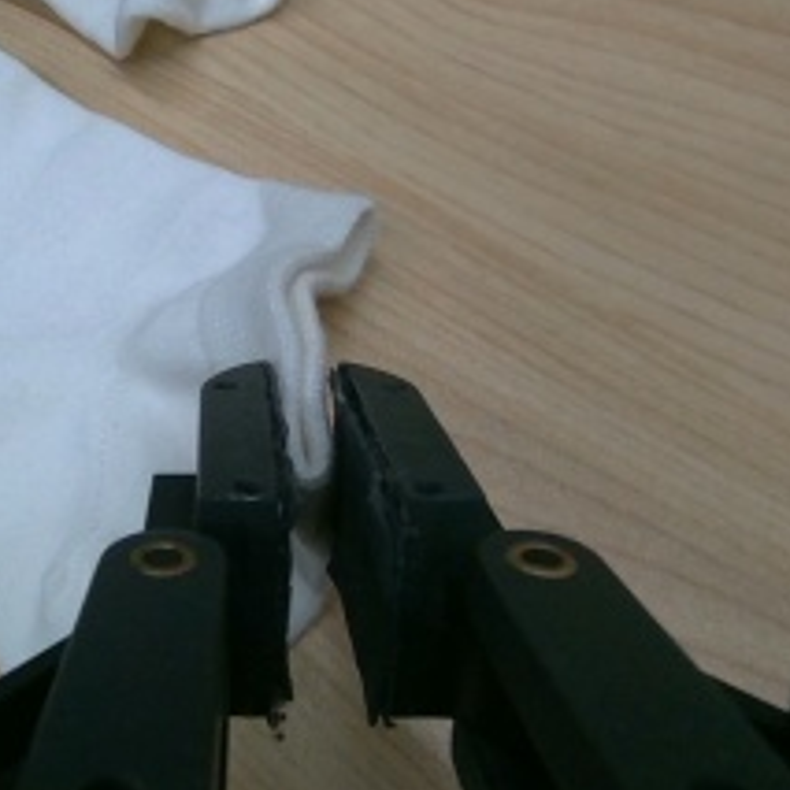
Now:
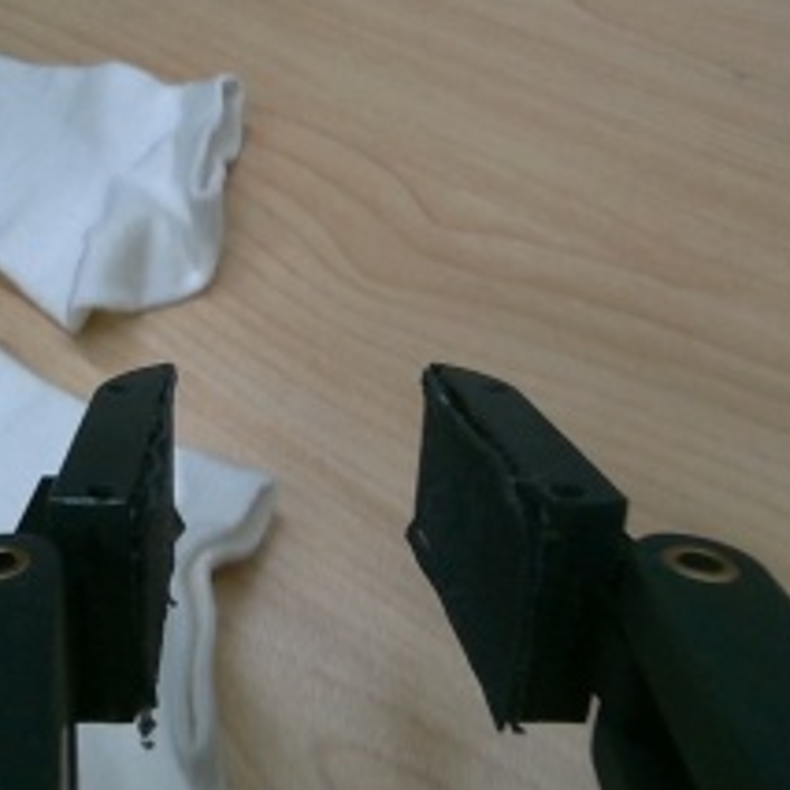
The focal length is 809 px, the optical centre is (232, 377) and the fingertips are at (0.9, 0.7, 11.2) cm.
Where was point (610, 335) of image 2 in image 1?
[761, 60]
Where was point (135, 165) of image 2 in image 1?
out of view
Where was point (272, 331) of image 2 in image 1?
[357, 57]
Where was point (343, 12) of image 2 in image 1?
out of view
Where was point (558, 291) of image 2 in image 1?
[698, 11]
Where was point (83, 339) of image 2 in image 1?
[132, 67]
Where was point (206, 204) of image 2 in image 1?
out of view
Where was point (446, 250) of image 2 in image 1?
out of view
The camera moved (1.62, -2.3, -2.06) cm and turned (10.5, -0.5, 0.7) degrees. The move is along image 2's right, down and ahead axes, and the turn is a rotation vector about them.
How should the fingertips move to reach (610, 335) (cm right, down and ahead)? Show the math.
Same point in image 1: (761, 60)
Lens distortion: small
With the camera's turn undone = (761, 60) rotated by (-10.5, 0.5, -0.7) degrees = (740, 214)
Shift in x = 740 - 610 = 130 px
Pixels from centre = 740 - 232 = 508 px
Depth = (focal length * move right - pixels from centre * move ahead) / shift = (809 * 1.62 - 508 * (-2.06)) / 130 = (1310.58 - (-1046.48)) / 130 = 2357.06 / 130 = 18.1 cm
Right of the camera = (x - centre x) * depth / focal length = (610 - 232) * 18.1 / 809 = 8.5 cm
Down from the camera = (y - centre y) * depth / focal length = (335 - 377) * 18.1 / 809 = -0.9 cm
From the fingertips = (right, down, depth) - fingertips = (8.5, -0.9, 18.1) - (0.9, 0.7, 11.2) = (7.6, -1.6, 6.9) cm
Would the fingertips close on that exact spot? no
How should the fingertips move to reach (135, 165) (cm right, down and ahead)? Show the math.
Same point in image 1: out of view, so can't triangulate
Estimated depth ≈ 22.0 cm
Right of the camera = (x - centre x) * depth / focal length = (135 - 232) * 22.0 / 809 = -2.6 cm
Down from the camera = (y - centre y) * depth / focal length = (165 - 377) * 22.0 / 809 = -5.8 cm
From the fingertips = (right, down, depth) - fingertips = (-2.6, -5.8, 22.0) - (0.9, 0.7, 11.2) = (-3.5, -6.5, 10.8) cm
Would the fingertips close on that exact spot? no
